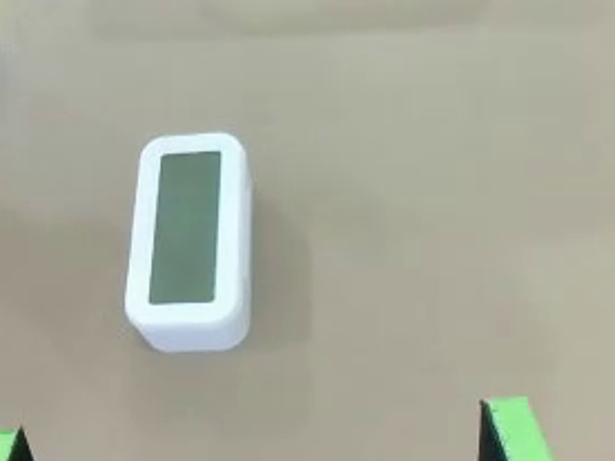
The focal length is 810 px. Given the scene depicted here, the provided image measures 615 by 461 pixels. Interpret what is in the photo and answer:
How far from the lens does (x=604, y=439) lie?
1.500ft

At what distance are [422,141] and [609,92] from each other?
154 millimetres

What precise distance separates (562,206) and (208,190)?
240mm

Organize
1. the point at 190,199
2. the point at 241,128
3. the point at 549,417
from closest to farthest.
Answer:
the point at 549,417 → the point at 190,199 → the point at 241,128

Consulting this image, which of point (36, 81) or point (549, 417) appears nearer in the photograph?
point (549, 417)

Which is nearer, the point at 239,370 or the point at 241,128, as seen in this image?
the point at 239,370

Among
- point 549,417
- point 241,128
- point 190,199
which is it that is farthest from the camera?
point 241,128

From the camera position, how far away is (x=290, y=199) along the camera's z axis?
1.815ft

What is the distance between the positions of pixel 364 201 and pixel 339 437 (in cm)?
16.4

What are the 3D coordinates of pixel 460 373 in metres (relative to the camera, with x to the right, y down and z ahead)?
(0.094, 0.087, 0.485)

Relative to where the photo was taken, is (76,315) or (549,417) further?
(76,315)

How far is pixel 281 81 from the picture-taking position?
605mm

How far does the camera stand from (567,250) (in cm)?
52.0

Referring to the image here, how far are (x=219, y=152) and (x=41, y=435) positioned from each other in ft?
0.706

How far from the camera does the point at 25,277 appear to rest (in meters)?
0.537

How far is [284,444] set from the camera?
1.545ft

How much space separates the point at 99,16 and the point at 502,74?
1.103ft

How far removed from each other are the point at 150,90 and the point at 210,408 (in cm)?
26.0

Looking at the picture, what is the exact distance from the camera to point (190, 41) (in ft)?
2.075

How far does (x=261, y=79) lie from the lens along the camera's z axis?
0.608 meters

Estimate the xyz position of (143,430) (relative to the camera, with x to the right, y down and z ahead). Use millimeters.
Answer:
(-99, 124, 480)

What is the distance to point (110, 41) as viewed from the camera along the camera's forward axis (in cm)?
64.1

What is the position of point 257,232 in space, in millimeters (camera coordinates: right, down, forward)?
(-33, 2, 543)
